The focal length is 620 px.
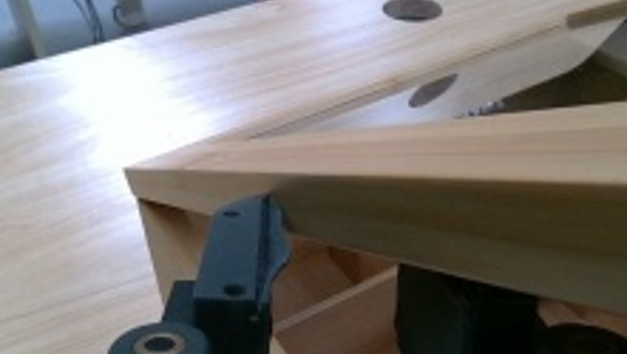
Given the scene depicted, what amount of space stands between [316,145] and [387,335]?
0.382 ft

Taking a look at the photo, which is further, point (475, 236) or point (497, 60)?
point (497, 60)

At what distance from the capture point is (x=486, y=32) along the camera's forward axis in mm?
492

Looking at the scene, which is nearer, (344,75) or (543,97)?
(543,97)

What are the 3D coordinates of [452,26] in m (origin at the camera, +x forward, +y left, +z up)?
(0.499, -0.109, 0.118)

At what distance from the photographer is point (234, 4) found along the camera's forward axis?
2179 mm

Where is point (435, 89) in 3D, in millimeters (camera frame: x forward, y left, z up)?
(278, -53, 38)

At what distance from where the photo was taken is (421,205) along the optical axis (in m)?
0.079

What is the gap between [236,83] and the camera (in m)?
0.436

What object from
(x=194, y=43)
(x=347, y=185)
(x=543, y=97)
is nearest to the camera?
(x=347, y=185)

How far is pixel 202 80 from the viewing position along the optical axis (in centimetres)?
44.0

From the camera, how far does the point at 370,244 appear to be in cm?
9.2

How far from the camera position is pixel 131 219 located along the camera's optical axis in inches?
12.78

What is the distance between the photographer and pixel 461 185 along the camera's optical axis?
0.072 metres

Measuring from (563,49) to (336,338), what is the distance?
0.185 meters

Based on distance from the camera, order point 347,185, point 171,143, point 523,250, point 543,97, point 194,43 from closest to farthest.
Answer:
point 523,250 < point 347,185 < point 543,97 < point 171,143 < point 194,43

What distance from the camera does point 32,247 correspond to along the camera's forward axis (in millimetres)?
307

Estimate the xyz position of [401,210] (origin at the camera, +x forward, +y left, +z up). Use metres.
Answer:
(0.082, -0.012, -0.005)

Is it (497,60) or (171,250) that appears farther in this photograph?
(497,60)

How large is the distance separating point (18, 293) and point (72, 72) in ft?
0.716

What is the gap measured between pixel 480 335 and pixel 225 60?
1.340ft

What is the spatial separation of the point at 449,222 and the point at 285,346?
4.78 inches
